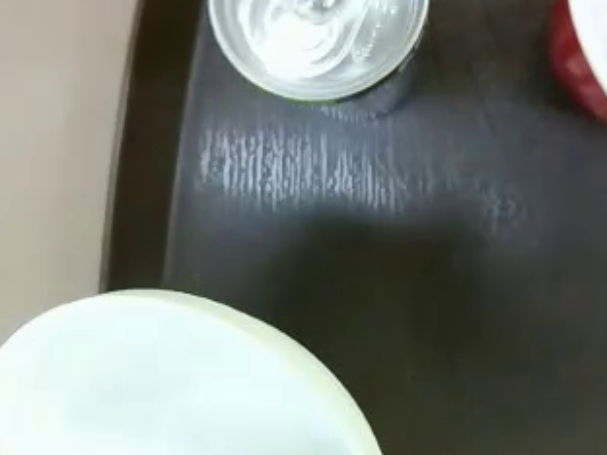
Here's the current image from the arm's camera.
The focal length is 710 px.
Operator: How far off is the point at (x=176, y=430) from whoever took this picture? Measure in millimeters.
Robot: about 165mm
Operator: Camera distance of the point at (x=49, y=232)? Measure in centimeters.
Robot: about 30.7cm
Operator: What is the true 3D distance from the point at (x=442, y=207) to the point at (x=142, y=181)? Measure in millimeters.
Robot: about 120mm
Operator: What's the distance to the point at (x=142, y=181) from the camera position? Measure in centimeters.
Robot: about 28.0cm
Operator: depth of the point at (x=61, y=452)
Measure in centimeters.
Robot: about 16.5cm
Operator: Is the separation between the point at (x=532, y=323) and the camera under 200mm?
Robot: no
